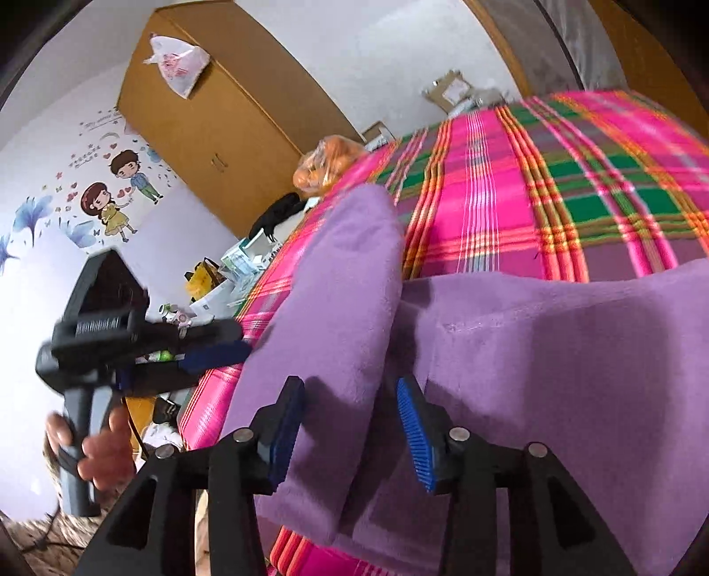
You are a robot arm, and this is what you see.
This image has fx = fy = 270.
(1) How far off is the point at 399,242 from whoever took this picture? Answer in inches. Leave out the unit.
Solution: 6.4
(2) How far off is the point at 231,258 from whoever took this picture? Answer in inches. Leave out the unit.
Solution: 35.7
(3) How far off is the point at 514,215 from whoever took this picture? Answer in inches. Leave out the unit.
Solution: 7.4
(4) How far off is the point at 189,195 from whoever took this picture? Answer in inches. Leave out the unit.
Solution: 53.8
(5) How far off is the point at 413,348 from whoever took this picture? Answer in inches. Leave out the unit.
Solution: 5.8
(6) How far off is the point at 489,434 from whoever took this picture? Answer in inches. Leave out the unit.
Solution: 3.8
